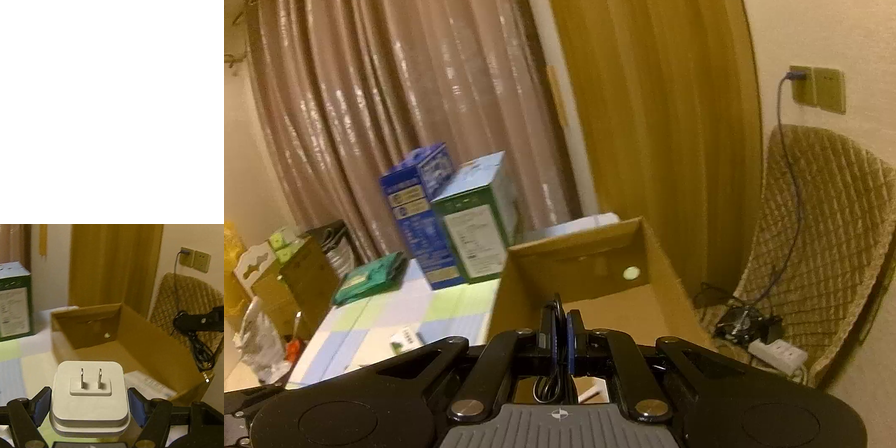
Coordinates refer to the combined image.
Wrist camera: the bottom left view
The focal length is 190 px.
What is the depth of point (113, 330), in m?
0.577
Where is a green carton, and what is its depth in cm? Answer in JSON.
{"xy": [11, 300], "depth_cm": 50.4}
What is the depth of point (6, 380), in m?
0.431
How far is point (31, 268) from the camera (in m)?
1.369
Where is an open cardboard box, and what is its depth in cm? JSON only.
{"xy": [117, 345], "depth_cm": 58.7}
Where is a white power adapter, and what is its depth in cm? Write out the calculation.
Pixel: (89, 398)
Endpoints: (51, 398), (128, 400)
Span in pixels = √((128 − 51)² + (400 − 398)²) = 77 px
Actual span ≈ 5.6 cm
Depth = focal length × actual span / span in pixels = 190 × 5.6 / 77 = 13.8 cm
